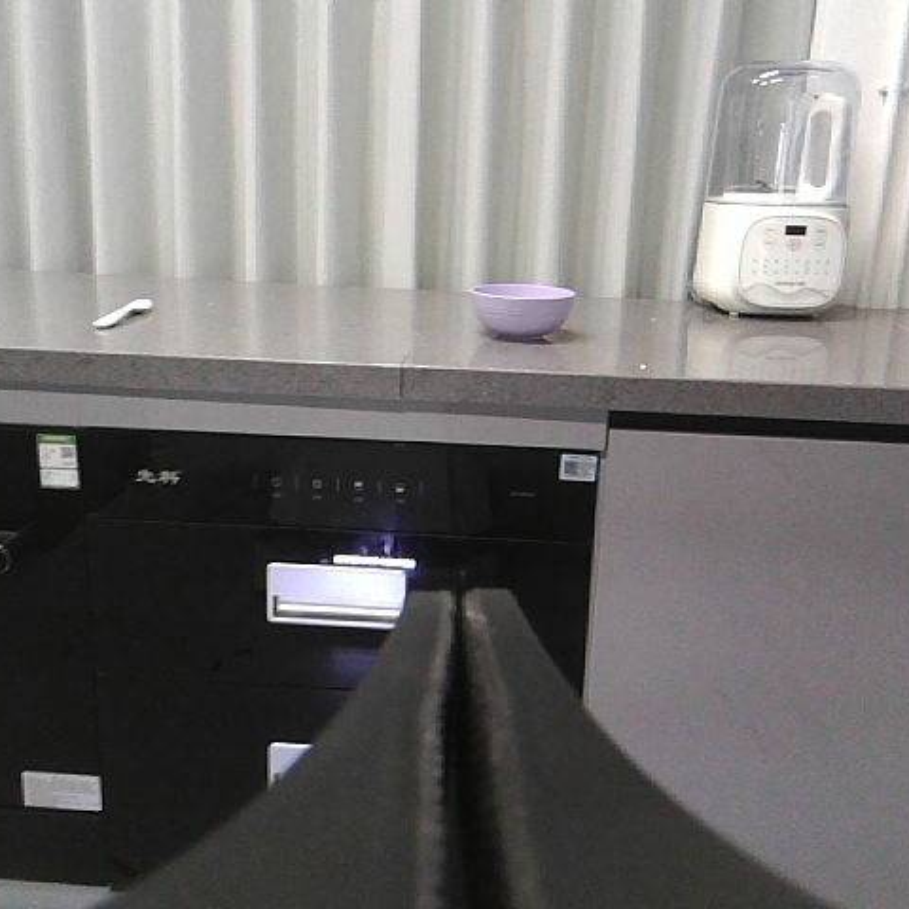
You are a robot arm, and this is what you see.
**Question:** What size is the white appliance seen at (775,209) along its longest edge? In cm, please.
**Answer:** 36 cm.

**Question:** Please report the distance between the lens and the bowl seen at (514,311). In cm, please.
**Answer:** 112 cm.

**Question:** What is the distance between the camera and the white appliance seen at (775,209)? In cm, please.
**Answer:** 134 cm.

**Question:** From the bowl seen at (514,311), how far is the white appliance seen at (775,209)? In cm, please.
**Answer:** 47 cm.

